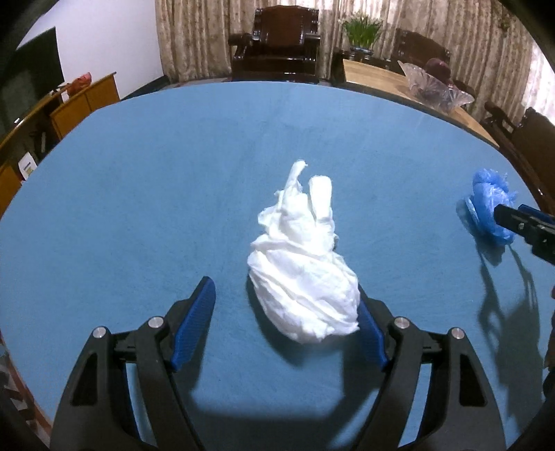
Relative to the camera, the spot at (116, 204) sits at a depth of 6.3 inches.
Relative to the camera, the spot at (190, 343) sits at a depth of 2.9 inches.
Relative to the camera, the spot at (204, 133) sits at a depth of 9.1 inches.
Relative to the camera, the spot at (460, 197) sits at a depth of 7.0 inches.
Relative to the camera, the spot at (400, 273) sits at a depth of 5.0 inches.
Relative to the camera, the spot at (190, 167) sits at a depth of 7.5 inches.
